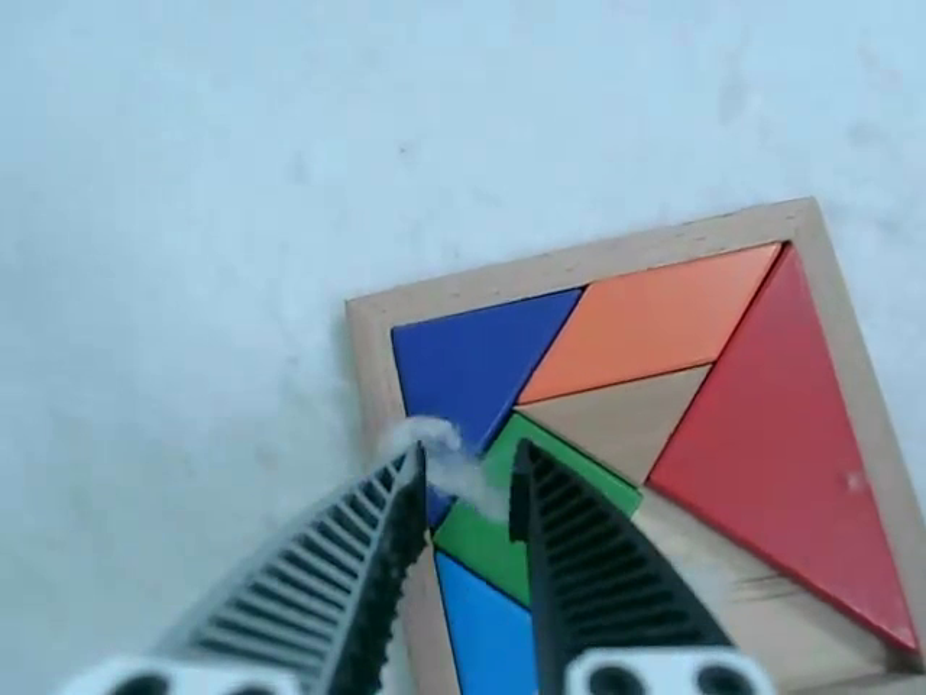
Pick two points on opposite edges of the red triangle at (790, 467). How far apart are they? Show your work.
Actual size ≈ 4.1 cm
Edge pixels: (677, 502), (857, 447)
Size in pixels = sqrt((857 - 677)^2 + (502 - 447)^2) = 188 px
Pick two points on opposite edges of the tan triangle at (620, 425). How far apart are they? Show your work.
Actual size ≈ 2.1 cm
Edge pixels: (612, 385), (633, 483)
Size in pixels = sqrt((633 - 612)^2 + (483 - 385)^2) = 100 px
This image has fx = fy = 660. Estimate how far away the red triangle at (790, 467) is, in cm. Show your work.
Distance from the camera = focal length * actual size / size in pixels = 660 * 4.1 / 188 = 14.4 cm
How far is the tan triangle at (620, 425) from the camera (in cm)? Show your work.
Distance from the camera = focal length * actual size / size in pixels = 660 * 2.1 / 100 = 13.9 cm
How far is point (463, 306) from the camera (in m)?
0.148
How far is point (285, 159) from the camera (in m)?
0.158
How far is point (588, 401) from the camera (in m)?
0.142
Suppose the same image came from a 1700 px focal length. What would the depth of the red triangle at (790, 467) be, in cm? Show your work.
Distance from the camera = focal length * actual size / size in pixels = 1700 * 4.1 / 188 = 37.1 cm
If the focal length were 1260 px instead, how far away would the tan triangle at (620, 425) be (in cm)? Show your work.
Distance from the camera = focal length * actual size / size in pixels = 1260 * 2.1 / 100 = 26.5 cm
